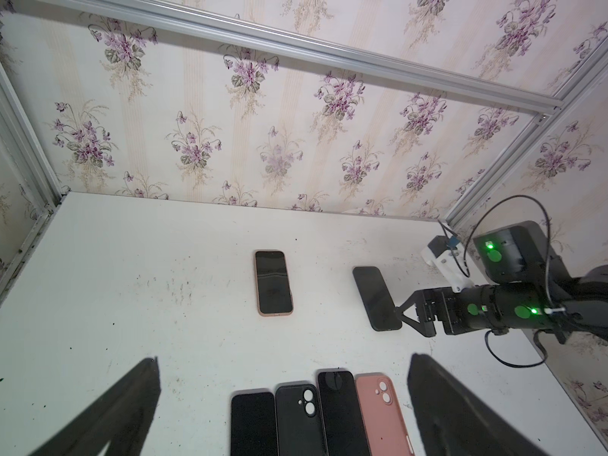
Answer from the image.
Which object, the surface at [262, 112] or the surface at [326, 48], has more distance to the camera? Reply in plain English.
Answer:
The surface at [262, 112] is further.
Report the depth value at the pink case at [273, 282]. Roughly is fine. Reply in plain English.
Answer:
0.56 metres, roughly.
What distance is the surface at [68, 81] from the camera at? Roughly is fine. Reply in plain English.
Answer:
The surface at [68, 81] sits about 0.47 metres away.
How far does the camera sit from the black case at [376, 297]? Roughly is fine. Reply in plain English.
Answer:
Roughly 0.62 metres from the viewpoint.
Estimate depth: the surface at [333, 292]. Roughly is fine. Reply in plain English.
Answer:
About 0.60 metres.
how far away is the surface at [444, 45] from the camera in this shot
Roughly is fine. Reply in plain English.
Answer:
0.58 metres from the camera.
